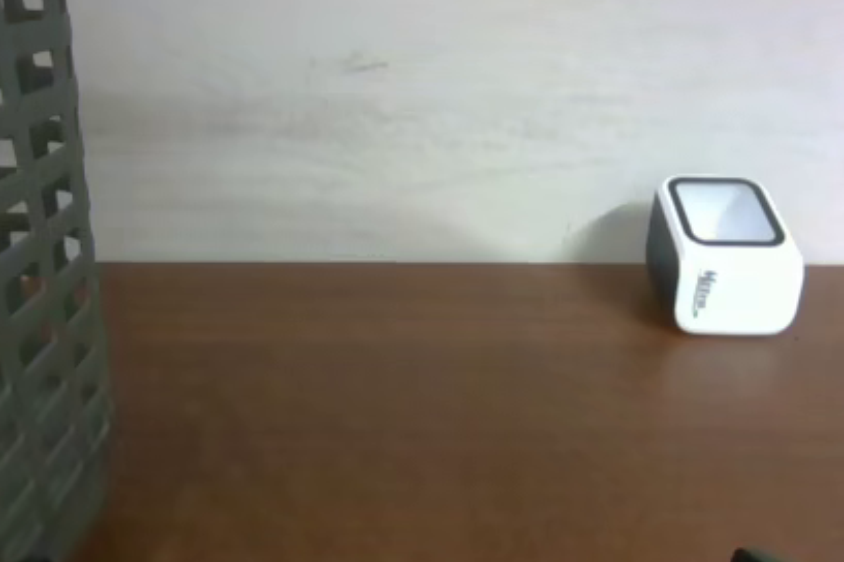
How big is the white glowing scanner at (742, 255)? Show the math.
Physical size ≈ 11.1 cm
Opposite edges: (646, 255), (799, 255)
Size in the image = 799 - 646 = 153 px
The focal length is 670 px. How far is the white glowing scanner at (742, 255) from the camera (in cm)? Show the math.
Depth = focal length · physical size / size in the image = 670 · 11.1 / 153 = 48.6 cm
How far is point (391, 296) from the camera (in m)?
0.565
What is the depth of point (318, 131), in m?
0.573
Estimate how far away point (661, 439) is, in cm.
39.9
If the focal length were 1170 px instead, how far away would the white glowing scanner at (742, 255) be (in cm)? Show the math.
Depth = focal length · physical size / size in the image = 1170 · 11.1 / 153 = 84.9 cm
